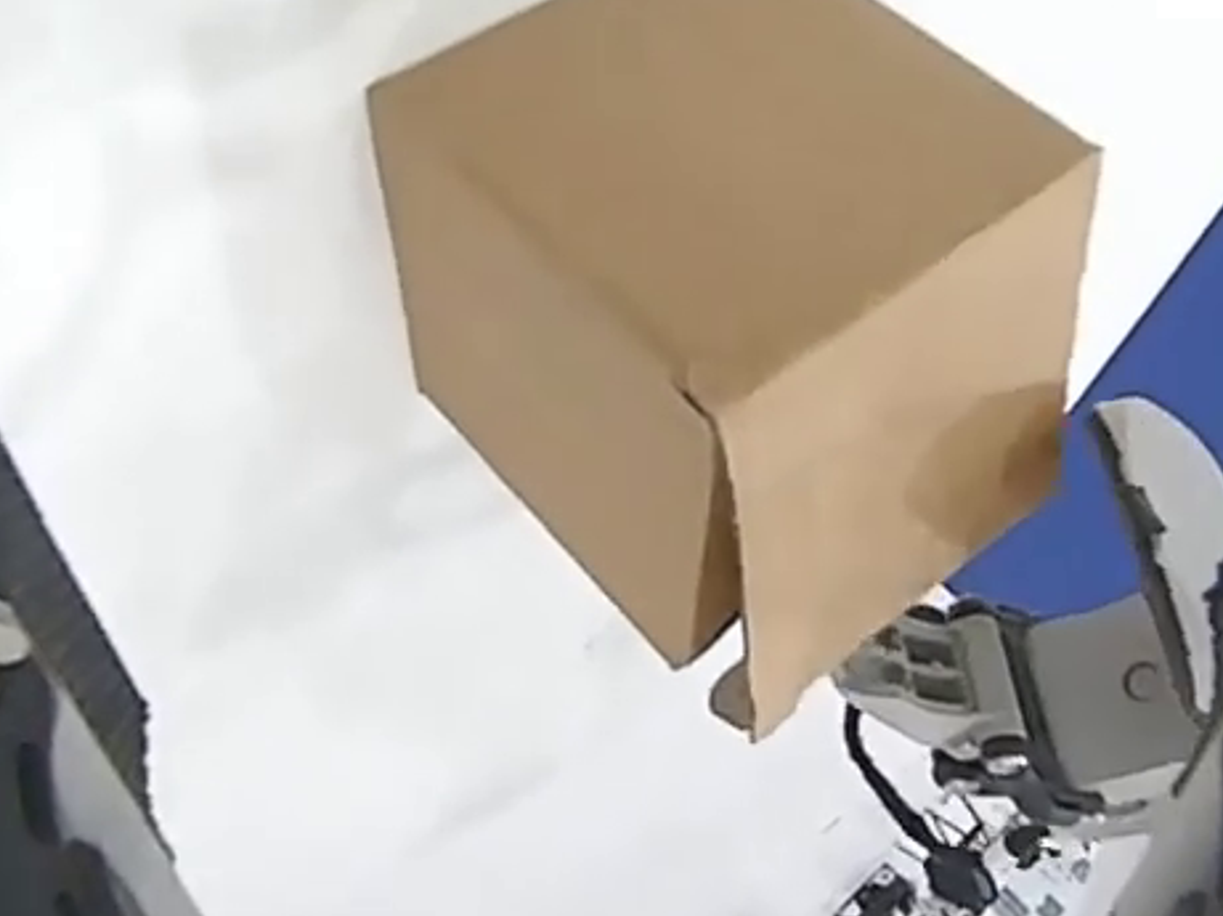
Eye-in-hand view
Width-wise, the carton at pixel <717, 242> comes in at 12.4 centimeters.
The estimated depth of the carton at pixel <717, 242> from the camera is 17.9 centimeters.
